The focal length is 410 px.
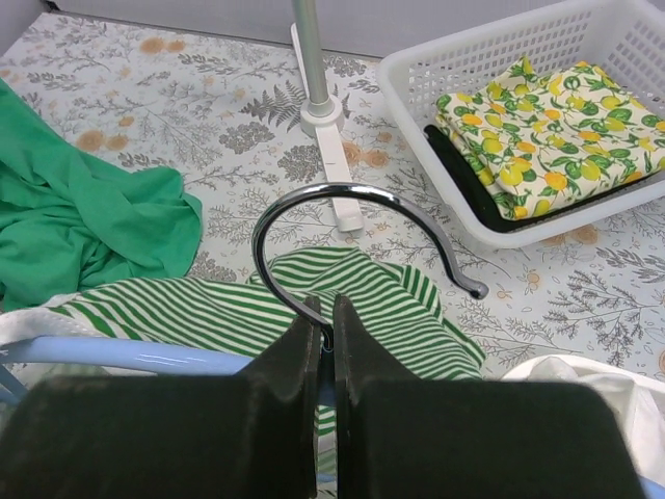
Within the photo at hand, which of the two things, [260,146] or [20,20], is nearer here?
[260,146]

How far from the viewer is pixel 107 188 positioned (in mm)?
467

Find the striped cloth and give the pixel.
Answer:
(208, 308)

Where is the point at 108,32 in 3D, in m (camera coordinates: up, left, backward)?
(0.370, 0.375, -0.675)

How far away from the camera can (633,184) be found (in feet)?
1.469

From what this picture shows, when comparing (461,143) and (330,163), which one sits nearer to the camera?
(461,143)

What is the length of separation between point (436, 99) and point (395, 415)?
530 millimetres

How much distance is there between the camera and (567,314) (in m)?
0.427

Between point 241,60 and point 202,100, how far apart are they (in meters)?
0.096

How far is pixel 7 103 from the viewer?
454mm

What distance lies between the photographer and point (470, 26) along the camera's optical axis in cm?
56.1

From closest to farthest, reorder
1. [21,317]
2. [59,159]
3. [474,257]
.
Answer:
1. [21,317]
2. [474,257]
3. [59,159]

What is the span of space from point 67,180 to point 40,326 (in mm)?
389

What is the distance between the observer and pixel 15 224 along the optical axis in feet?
1.446

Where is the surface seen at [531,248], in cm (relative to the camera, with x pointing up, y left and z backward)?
(0.6, -22.6, -46.2)

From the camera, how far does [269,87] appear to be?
1.956ft

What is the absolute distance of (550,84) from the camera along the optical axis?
51.7 centimetres

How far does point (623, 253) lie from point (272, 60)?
1.772 ft
